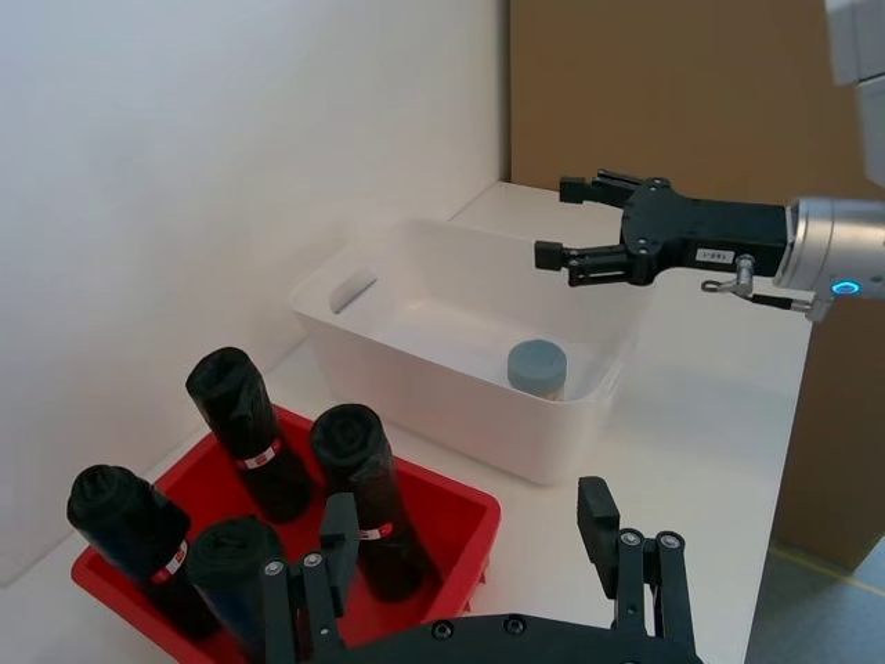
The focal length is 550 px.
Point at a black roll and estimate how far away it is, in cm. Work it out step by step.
Location: (226, 386)
Opposite edges: (227, 451), (276, 421)
Size in the image = √((276 - 227)² + (451 - 421)²) = 57 px
True size ≈ 3.8 cm
Distance from the camera = focal length · true size / size in the image = 550 · 3.8 / 57 = 36.7 cm
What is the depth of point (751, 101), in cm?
67.0
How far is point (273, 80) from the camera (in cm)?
50.7
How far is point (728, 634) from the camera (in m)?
0.358
